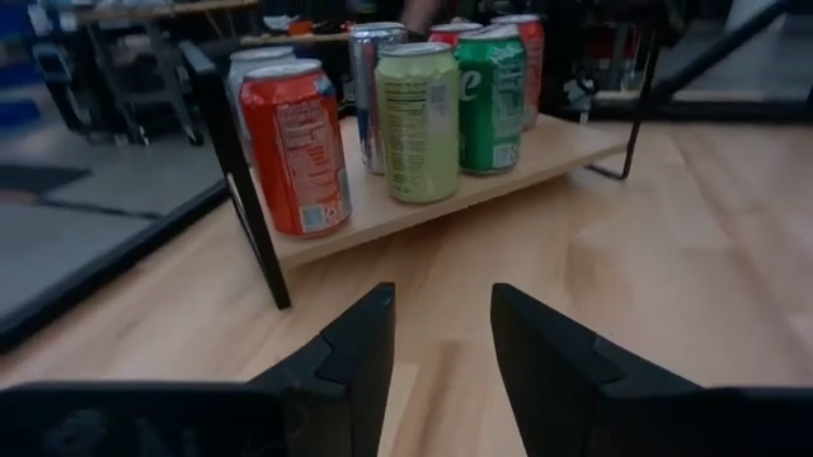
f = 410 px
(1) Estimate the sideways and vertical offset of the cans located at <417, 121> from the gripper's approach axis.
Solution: 5 millimeters to the left, 28 millimeters up
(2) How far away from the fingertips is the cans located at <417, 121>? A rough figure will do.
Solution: 227 millimeters
